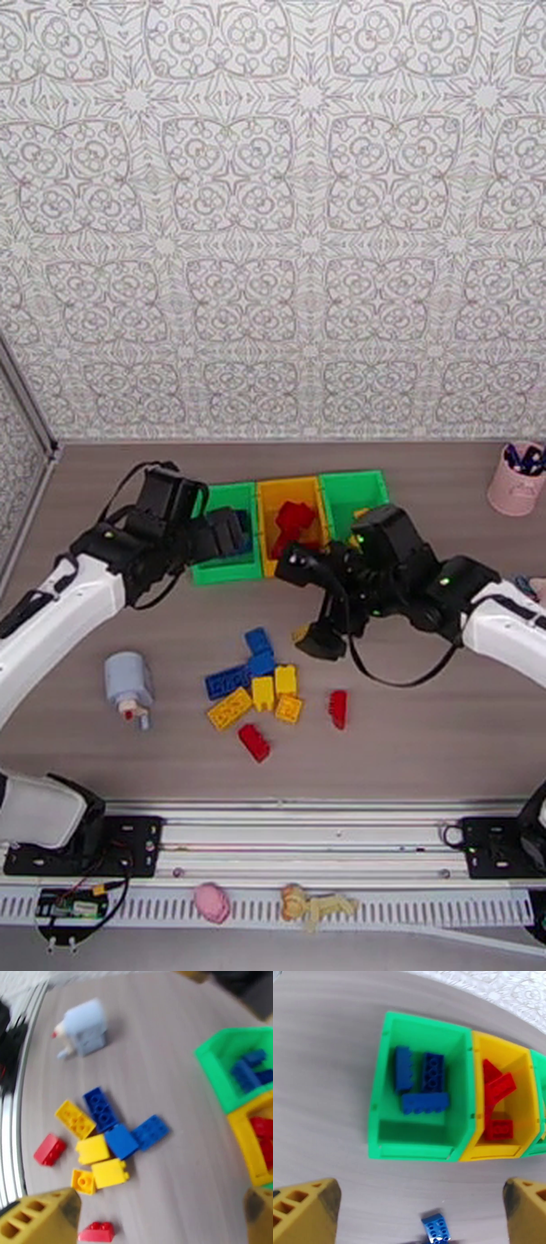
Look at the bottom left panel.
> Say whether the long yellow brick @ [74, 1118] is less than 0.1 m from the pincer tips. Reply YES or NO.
NO
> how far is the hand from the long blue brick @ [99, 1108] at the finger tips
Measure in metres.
About 0.205 m
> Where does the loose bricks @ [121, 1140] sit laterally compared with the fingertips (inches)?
2.3 in to the left
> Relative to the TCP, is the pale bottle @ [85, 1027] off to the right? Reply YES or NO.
NO
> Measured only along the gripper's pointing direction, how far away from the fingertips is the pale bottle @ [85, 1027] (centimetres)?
About 22.2 cm
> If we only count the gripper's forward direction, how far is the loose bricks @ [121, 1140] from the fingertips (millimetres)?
About 136 mm
